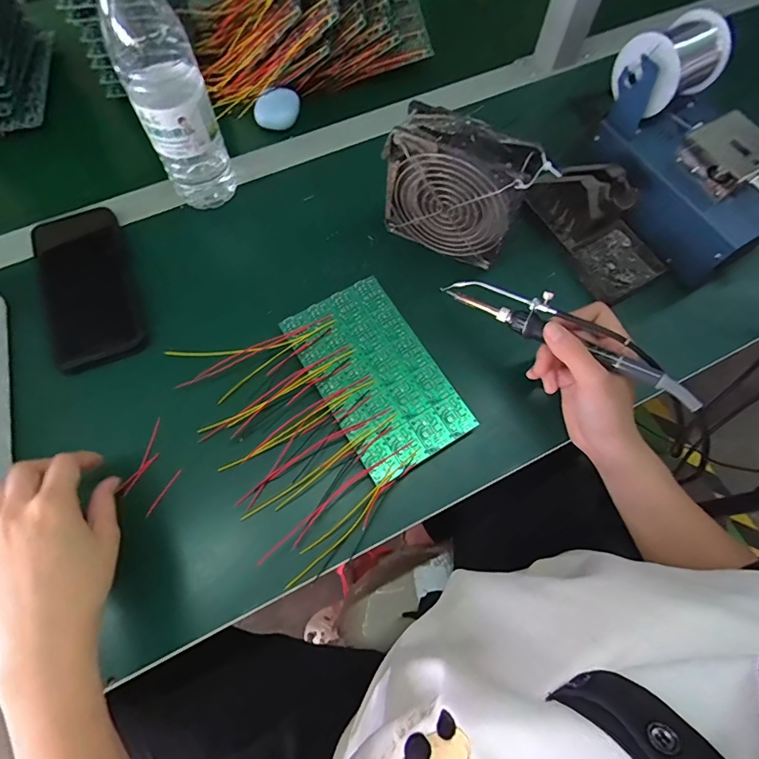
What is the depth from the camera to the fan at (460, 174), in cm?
41.0
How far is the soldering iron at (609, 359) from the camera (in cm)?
35.3
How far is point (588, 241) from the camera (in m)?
0.405
